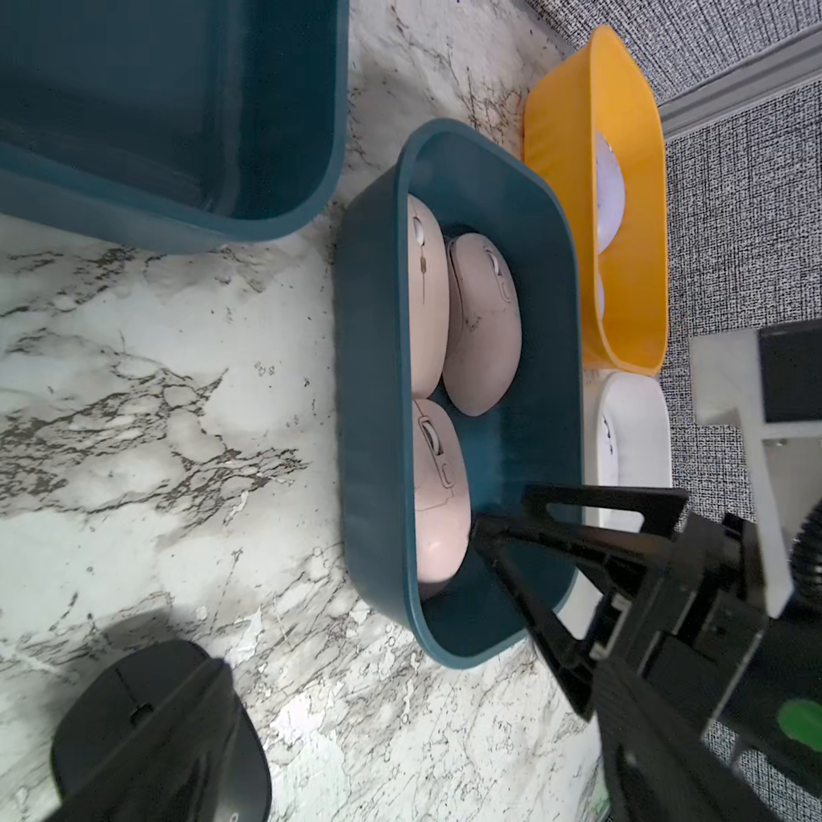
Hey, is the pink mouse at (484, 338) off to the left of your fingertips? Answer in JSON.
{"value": false}
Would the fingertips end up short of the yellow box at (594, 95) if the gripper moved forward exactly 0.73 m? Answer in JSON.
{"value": false}
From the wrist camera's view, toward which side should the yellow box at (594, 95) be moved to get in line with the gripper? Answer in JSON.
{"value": "left"}
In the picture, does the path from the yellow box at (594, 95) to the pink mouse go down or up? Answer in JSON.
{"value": "down"}
